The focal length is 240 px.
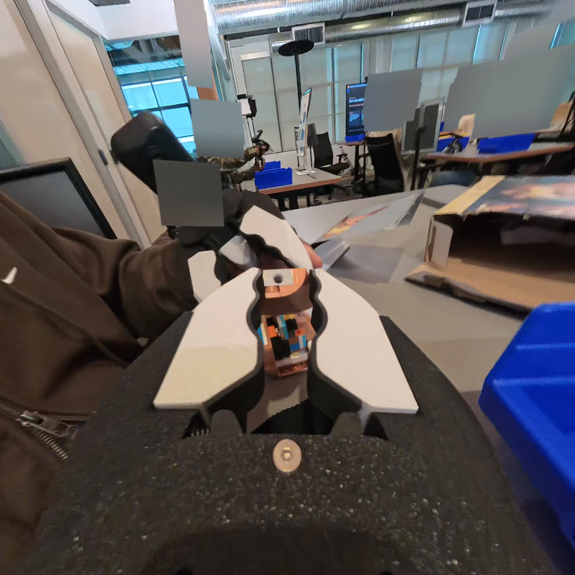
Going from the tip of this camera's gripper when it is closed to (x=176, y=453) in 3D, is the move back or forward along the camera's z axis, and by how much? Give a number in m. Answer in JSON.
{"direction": "back", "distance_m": 0.095}

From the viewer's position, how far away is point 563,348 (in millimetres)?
135

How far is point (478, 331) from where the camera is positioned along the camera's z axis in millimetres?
252

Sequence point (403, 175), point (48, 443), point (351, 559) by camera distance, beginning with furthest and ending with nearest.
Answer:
1. point (403, 175)
2. point (48, 443)
3. point (351, 559)

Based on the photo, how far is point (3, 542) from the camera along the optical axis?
0.146 m

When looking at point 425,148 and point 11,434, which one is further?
point 425,148

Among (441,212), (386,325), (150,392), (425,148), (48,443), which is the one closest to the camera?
(150,392)

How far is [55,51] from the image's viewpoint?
7.180 ft

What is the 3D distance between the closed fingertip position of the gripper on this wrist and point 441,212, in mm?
320

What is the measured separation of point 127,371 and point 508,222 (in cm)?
55.4

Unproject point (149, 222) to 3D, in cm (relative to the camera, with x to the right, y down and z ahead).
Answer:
(-201.9, -95.1, 352.4)

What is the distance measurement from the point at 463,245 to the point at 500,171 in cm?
416.6

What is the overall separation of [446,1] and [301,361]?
6745 millimetres

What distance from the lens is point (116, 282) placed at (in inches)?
13.41

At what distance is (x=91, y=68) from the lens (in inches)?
110.09

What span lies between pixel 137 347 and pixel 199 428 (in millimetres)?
330

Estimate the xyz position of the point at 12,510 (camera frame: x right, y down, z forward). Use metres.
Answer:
(-0.178, 0.145, 0.156)

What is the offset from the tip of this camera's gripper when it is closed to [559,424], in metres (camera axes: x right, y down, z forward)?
(0.182, 0.100, 0.016)

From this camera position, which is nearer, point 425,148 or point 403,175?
point 425,148

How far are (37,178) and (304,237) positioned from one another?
0.642 m

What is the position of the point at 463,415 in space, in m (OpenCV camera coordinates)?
(0.045, 0.033, 0.062)

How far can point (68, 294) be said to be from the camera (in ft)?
0.879

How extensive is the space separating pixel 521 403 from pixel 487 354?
0.105 m

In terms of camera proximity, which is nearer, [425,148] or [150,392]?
[150,392]

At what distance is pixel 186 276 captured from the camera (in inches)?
7.84

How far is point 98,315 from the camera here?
0.289 metres

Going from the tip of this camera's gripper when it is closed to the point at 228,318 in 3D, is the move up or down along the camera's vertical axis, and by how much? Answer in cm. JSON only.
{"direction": "down", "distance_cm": 2.0}
